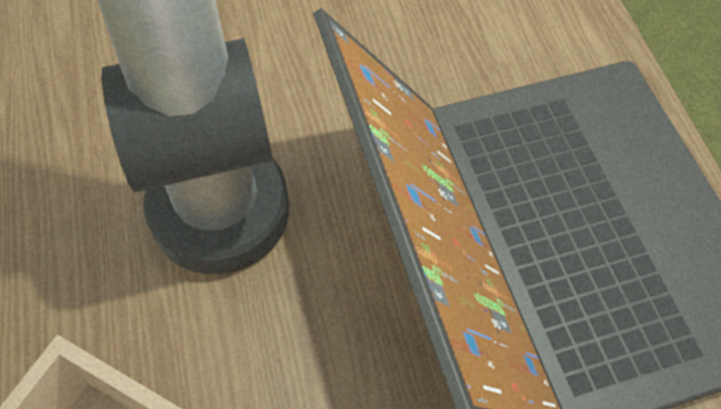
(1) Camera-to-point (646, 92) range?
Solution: 75.2 centimetres
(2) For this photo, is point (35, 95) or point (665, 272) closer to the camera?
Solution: point (665, 272)
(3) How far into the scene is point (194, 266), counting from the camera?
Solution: 65.8 centimetres
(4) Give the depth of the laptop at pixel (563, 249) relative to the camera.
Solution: 66.9 centimetres
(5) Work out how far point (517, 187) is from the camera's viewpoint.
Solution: 69.8 centimetres
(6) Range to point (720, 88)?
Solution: 195.0 centimetres
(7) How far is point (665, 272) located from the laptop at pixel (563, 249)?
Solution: 8.5 centimetres
